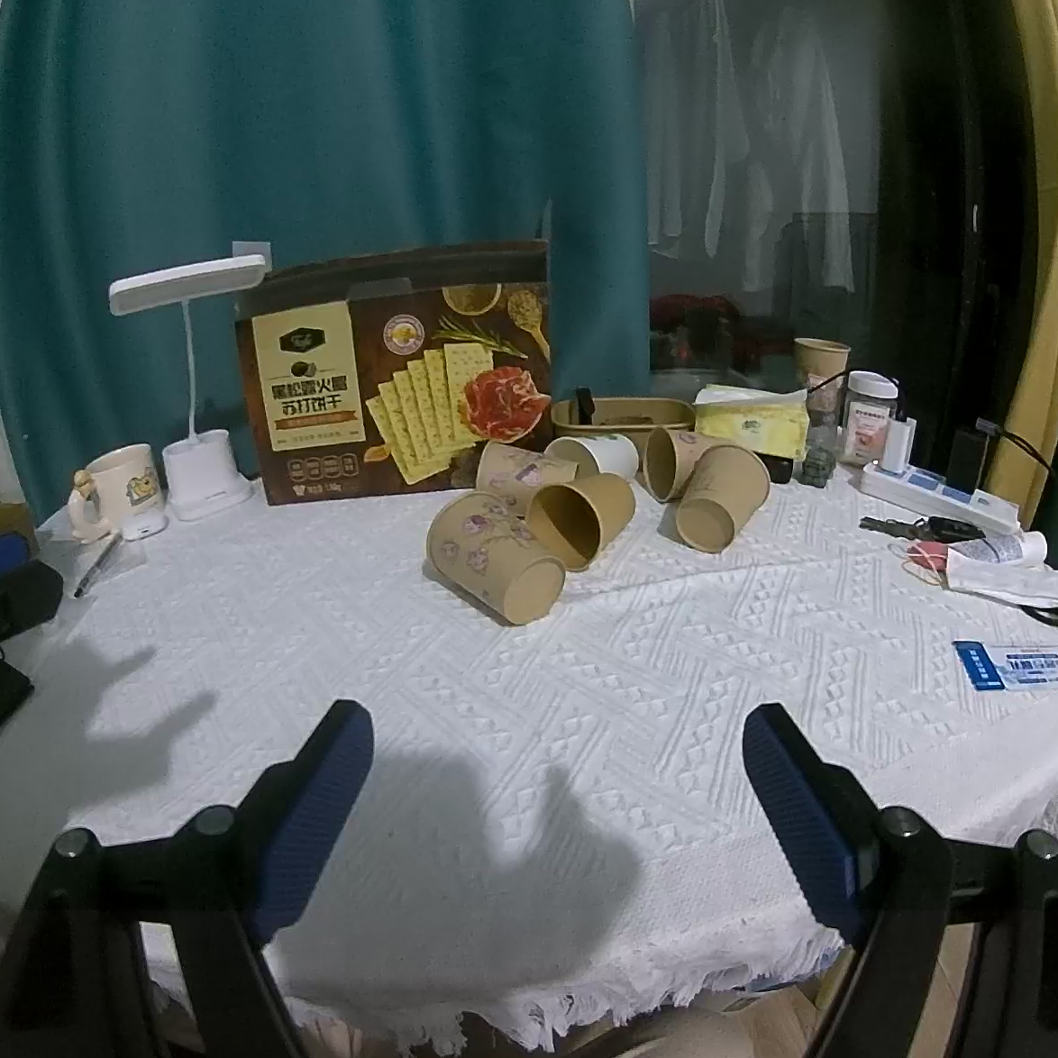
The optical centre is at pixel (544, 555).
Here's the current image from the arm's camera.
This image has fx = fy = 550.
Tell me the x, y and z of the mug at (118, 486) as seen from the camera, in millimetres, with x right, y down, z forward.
[-507, -82, 492]
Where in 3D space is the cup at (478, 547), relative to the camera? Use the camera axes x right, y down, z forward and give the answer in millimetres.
[-50, -6, 365]
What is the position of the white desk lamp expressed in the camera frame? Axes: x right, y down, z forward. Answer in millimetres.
[-418, -98, 558]
